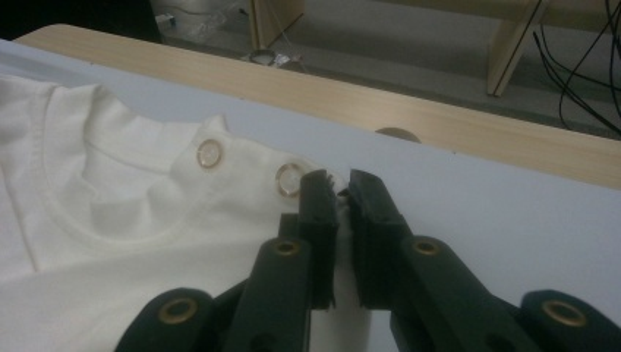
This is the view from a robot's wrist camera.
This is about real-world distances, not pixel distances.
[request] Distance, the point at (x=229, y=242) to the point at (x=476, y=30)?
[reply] 230.9 centimetres.
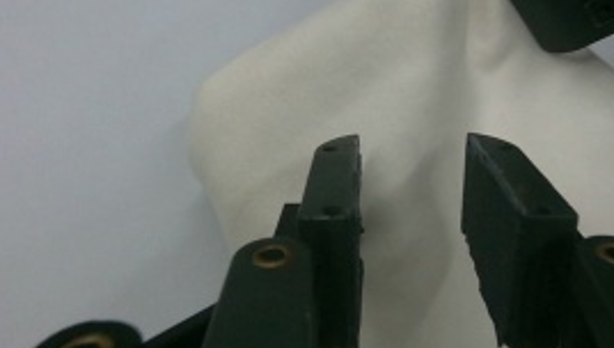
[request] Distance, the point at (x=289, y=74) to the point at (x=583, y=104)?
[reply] 7.8 centimetres.
